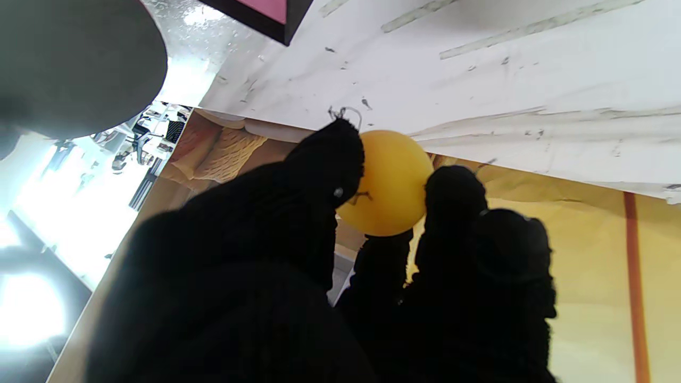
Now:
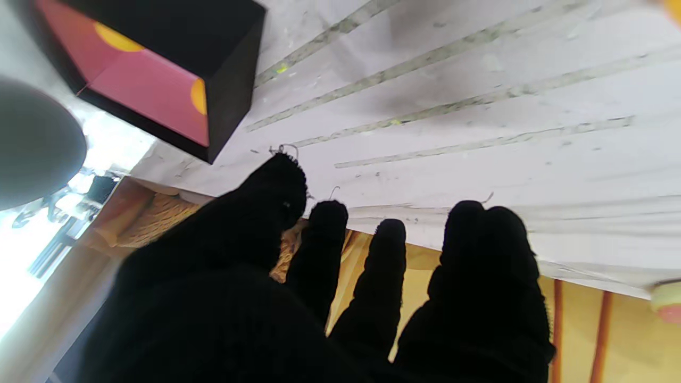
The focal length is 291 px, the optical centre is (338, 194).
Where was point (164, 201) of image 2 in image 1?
[231, 135]
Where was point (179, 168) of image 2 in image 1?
[244, 91]
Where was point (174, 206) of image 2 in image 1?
[241, 139]
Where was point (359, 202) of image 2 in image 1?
[463, 113]
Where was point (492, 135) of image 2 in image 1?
out of view
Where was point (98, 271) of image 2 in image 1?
[180, 201]
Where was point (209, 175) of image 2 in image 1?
[276, 96]
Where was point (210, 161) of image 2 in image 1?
[287, 41]
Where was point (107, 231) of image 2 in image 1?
[183, 165]
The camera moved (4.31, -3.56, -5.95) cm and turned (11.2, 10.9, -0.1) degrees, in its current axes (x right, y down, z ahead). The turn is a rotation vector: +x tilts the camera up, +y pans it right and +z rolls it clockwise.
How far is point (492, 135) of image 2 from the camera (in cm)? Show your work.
Same point in image 1: out of view, so can't triangulate
Estimated depth ≈ 22.8 cm
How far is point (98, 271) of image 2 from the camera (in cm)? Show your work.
Same point in image 1: (180, 201)
Lens distortion: small
With the camera's turn undone = (180, 201) rotated by (-11.2, -10.9, 0.1) degrees = (93, 264)
Disparity in y = 264 - 271 = -7 px, too small to triangulate
Estimated depth ≈ 81.6 cm
